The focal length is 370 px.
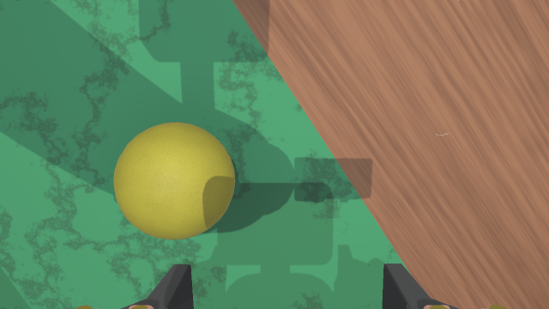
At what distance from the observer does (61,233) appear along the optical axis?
0.25 m

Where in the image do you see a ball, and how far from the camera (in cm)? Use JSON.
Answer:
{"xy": [174, 181], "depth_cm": 17.8}

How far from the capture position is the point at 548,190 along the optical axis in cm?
24.6

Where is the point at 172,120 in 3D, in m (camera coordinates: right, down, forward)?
(-0.066, -0.022, 0.237)

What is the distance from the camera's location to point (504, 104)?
0.23 m

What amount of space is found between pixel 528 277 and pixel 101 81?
321mm

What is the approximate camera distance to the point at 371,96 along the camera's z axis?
0.766 ft

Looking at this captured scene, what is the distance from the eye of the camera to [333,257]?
0.26 metres

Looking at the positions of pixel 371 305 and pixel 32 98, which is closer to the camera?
pixel 32 98

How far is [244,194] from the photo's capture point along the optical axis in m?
0.25

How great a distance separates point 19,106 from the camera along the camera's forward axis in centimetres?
23.5

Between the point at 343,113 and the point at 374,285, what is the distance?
125 mm

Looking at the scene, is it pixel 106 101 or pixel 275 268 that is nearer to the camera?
pixel 106 101

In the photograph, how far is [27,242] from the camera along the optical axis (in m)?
0.26

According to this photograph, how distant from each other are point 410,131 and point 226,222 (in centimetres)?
13.7

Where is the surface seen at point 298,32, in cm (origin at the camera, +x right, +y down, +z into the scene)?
(1.5, -7.5, 22.5)

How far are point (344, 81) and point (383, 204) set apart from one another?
87 millimetres
